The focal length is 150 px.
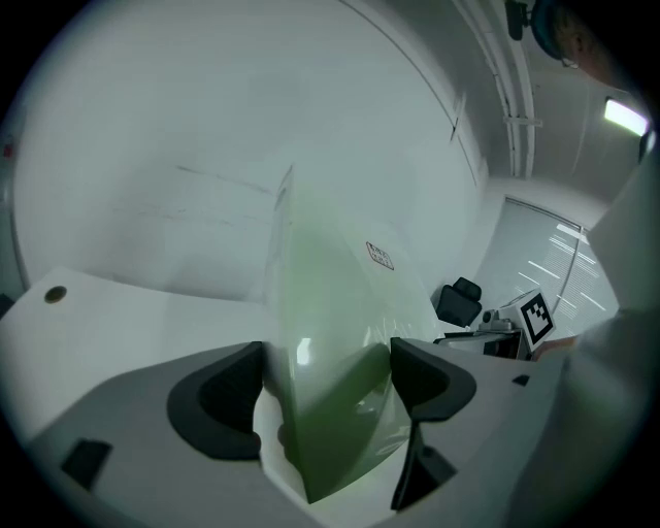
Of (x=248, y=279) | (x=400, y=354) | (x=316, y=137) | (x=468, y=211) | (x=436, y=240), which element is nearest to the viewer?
(x=400, y=354)

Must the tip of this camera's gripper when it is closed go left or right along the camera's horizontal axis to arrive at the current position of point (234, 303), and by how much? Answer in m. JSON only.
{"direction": "left", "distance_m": 0.278}

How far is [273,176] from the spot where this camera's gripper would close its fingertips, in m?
0.558

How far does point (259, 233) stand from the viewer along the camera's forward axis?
54.7 centimetres

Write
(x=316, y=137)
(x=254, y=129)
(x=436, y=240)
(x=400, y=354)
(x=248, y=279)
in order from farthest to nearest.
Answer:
(x=436, y=240), (x=248, y=279), (x=316, y=137), (x=254, y=129), (x=400, y=354)

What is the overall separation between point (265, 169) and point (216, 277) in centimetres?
44.4

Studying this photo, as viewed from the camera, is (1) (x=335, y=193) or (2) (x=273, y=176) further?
(1) (x=335, y=193)

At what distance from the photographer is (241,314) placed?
0.374 meters

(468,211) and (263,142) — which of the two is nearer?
(263,142)

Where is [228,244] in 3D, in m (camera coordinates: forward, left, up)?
(0.508, 0.369, 0.071)

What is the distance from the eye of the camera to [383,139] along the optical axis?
59.5 centimetres

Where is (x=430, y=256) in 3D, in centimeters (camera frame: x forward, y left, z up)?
(122.5, -88.3, 7.0)

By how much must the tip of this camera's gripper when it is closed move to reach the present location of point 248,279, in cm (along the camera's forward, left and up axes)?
(48.8, 34.4, -1.2)

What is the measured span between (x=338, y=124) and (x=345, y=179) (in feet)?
0.755

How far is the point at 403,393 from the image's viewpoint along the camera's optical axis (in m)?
0.066

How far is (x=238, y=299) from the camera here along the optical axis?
613 millimetres

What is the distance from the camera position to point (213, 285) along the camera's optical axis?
536 mm

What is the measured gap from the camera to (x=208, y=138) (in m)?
0.331

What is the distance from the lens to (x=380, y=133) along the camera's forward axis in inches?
22.63

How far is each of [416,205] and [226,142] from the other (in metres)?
1.014

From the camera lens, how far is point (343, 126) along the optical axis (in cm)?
50.1

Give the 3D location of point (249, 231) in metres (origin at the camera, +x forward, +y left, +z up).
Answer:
(0.526, 0.294, 0.120)

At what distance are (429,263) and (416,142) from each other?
990mm

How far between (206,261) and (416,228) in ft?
3.836

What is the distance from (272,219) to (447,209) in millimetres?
1335

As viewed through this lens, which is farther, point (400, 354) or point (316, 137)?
point (316, 137)

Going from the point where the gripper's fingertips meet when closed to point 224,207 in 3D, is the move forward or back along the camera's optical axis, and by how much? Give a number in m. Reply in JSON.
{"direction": "forward", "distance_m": 0.342}
